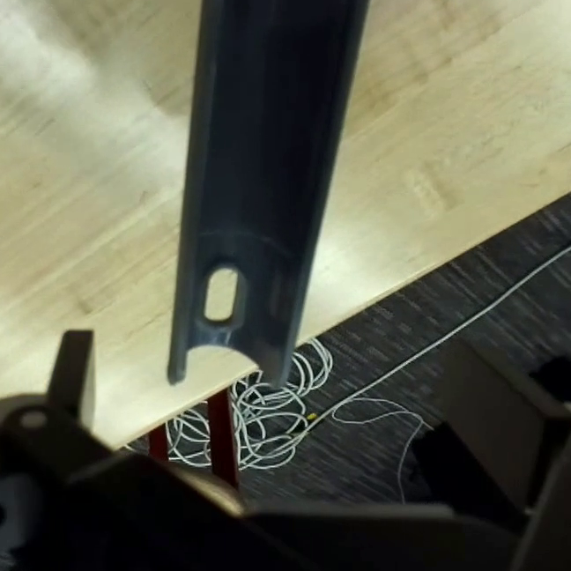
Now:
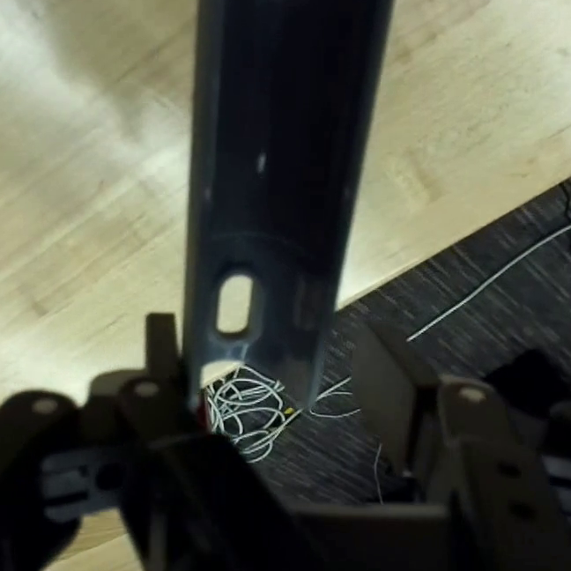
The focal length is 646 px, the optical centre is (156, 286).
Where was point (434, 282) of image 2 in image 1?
[459, 288]
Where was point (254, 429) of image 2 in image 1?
[276, 434]
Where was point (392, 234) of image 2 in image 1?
[412, 240]
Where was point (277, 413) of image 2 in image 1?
[299, 418]
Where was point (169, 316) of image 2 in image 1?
moved
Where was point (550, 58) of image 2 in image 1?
[557, 78]
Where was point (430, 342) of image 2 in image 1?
[455, 348]
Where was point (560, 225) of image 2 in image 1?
out of view
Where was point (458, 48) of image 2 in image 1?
[472, 70]
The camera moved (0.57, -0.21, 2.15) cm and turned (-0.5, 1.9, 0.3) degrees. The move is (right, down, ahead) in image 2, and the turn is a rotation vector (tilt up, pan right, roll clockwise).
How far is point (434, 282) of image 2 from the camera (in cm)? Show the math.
Match in image 1: (459, 288)
Lens distortion: small
Corrected for the turn = (459, 288) rotated by (0.5, -1.9, -0.3) degrees = (433, 281)
Shift in x = 433 - 434 = -1 px, too small to triangulate
Depth ≈ 154.5 cm
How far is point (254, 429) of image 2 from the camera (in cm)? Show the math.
Match in image 1: (276, 434)
Lens distortion: small
Corrected for the turn = (276, 434) rotated by (0.5, -1.9, -0.3) degrees = (255, 427)
Shift in y = 427 - 429 = -2 px, too small to triangulate
Depth ≈ 189.8 cm
